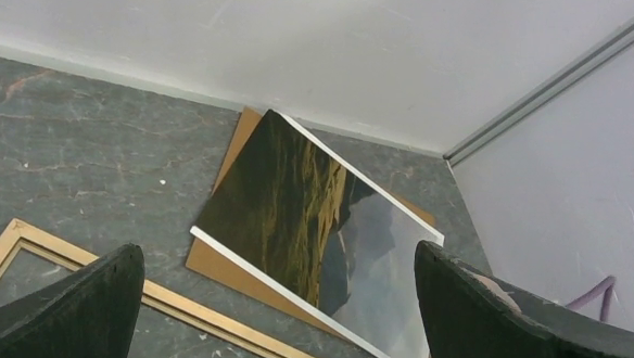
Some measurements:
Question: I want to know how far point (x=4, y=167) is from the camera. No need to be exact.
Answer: 19 inches

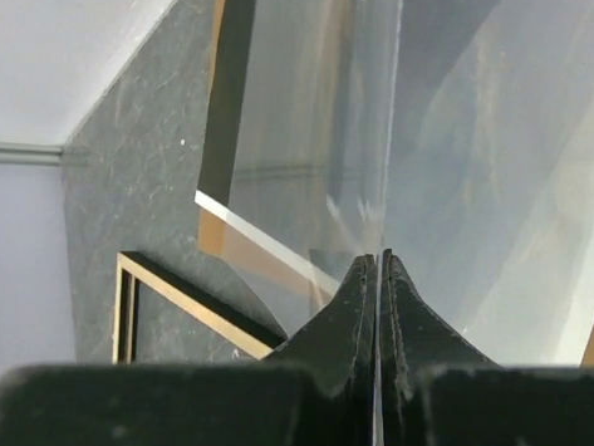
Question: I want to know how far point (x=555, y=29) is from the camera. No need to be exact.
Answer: 9 inches

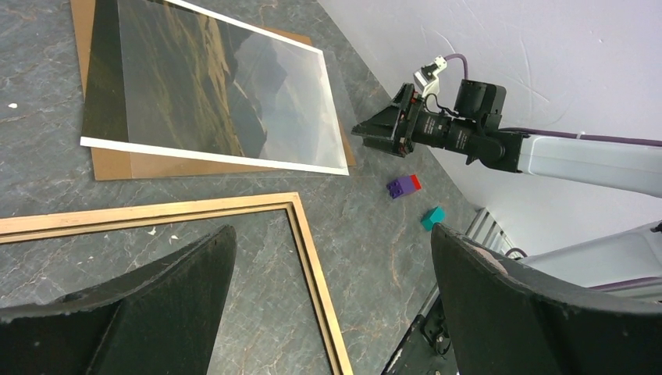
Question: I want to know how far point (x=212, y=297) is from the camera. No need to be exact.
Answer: 5 inches

